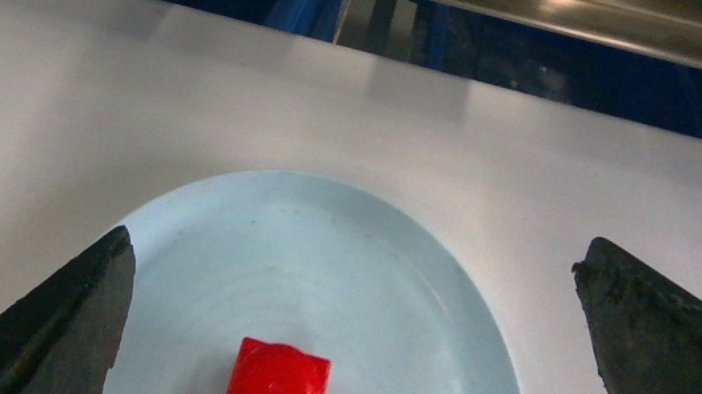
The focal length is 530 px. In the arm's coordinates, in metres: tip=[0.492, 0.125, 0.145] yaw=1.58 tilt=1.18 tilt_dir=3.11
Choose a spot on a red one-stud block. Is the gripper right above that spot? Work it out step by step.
Red one-stud block: pixel (274, 392)
Going straight down, the gripper lands at: (317, 348)
Offset right in the image ≈ -0.012 m
Offset up in the image ≈ -0.012 m
Image right, in the arm's axes = (cos(yaw), sin(yaw)) = (cos(1.58), sin(1.58)) = (-0.009, 1.000)
Image up, in the arm's axes = (-sin(yaw), cos(yaw)) = (-1.000, -0.009)
Move = offset right × image right + offset up × image up = -0.012 × (-0.009, 1.000) + (-0.012) × (-1.000, -0.009) = (0.012, -0.012) m
Goal = tip + move = (0.492, 0.125) + (0.012, -0.012) = (0.504, 0.113) m
Distance to move = √(0.012² + (-0.012)²) = 0.017 m
Lined up (within 0.02 m)? 0.017 < 0.02, so yes
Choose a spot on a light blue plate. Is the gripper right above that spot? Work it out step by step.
Light blue plate: pixel (405, 288)
Going straight down, the gripper lands at: (317, 348)
Offset right in the image ≈ 0.043 m
Offset up in the image ≈ 0.041 m
Image right, in the arm's axes = (cos(yaw), sin(yaw)) = (cos(1.58), sin(1.58)) = (-0.009, 1.000)
Image up, in the arm's axes = (-sin(yaw), cos(yaw)) = (-1.000, -0.009)
Move = offset right × image right + offset up × image up = 0.043 × (-0.009, 1.000) + 0.041 × (-1.000, -0.009) = (-0.041, 0.043) m
Goal = tip + move = (0.492, 0.125) + (-0.041, 0.043) = (0.451, 0.168) m
Distance to move = √((-0.041)² + 0.043²) = 0.059 m
Lined up (within 0.02 m)? 0.059 ≥ 0.02, so no
